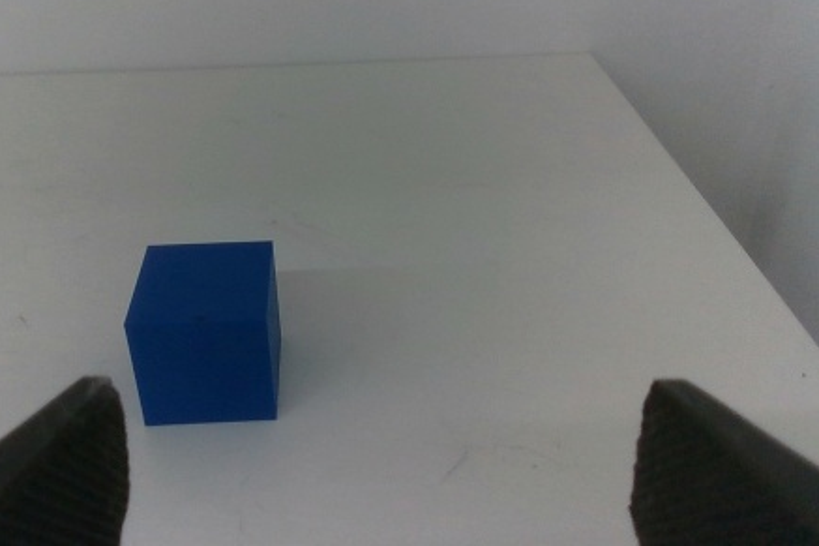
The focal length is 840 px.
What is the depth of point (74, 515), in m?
0.097
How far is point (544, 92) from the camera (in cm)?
57.6
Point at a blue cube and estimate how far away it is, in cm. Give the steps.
Location: (201, 336)
Endpoints: (198, 245), (207, 423)
Span in pixels = sqrt((207 - 198)^2 + (423 - 245)^2) = 178 px
Actual span: about 6.8 cm
Depth = focal length * actual span / span in pixels = 840 * 6.8 / 178 = 32.1 cm
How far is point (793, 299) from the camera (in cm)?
62.2
